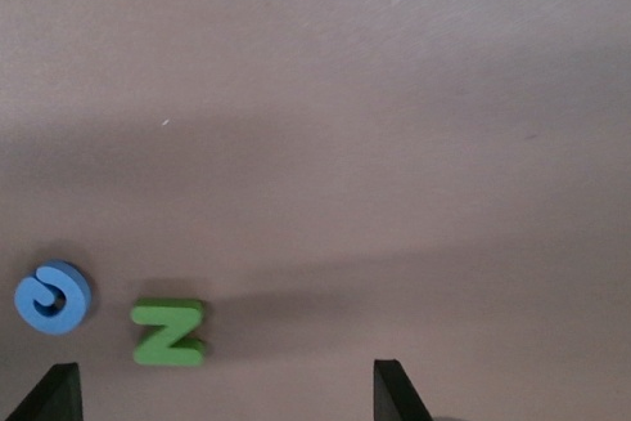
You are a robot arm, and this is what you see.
Need the left-right offset of the small blue letter at 53,299 wrt the fingertips.
Answer: 82 mm to the left.
Identify whether the green letter at 163,346 is left or right of the gripper in the image.
Answer: Left.
I need the approach-axis distance from the fingertips to the green letter at 163,346.
Answer: Approximately 62 mm.
